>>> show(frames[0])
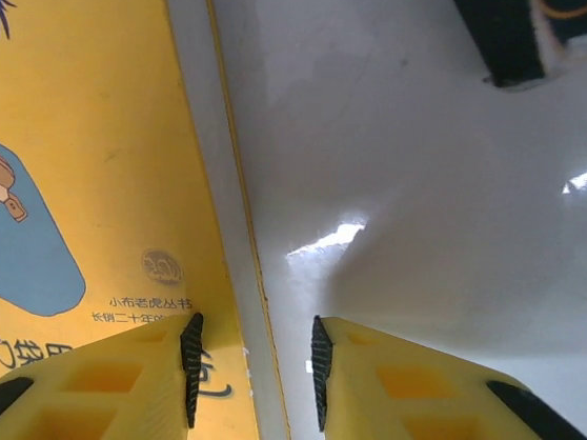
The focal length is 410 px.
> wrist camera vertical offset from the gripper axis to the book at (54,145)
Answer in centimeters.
up: 4.3
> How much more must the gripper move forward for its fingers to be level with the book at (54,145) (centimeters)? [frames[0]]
0.6
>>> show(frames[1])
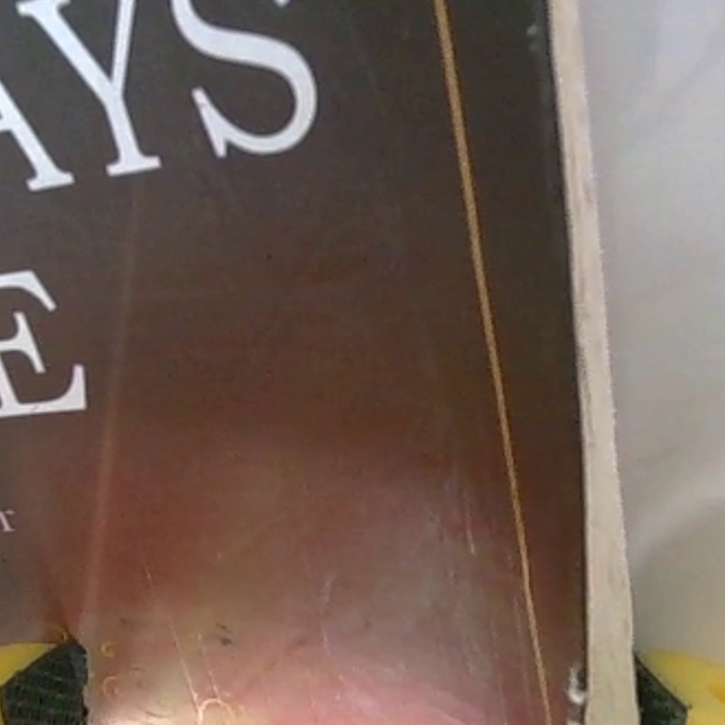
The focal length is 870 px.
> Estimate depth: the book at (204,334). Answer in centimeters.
7.3
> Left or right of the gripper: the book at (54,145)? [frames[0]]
left
